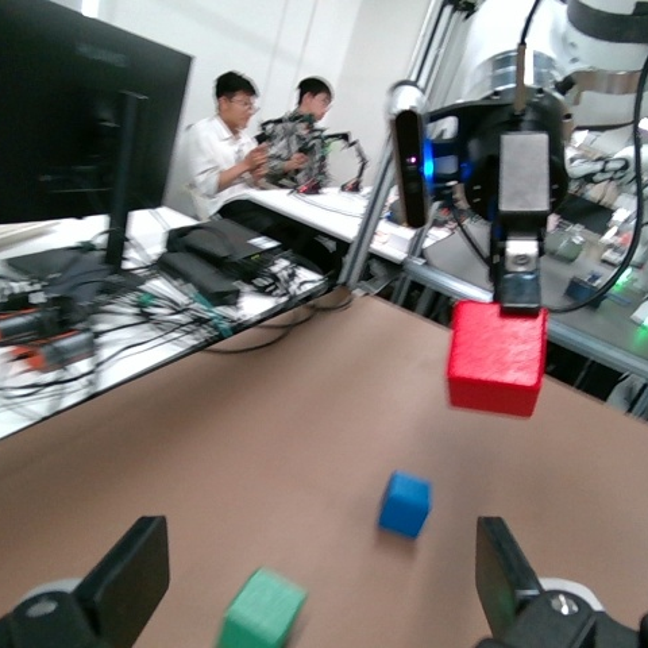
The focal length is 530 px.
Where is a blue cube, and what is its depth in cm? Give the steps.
Pixel: (405, 504)
Edges: (396, 534), (415, 476)
Apparent span = √((415 - 396)² + (534 - 476)²) = 61 px
Physical span ≈ 7.0 cm
Distance = focal length × physical span / apparent span = 530 × 7.0 / 61 = 60.8 cm
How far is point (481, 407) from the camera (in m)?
0.333
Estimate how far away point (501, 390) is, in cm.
31.2
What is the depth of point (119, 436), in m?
0.604
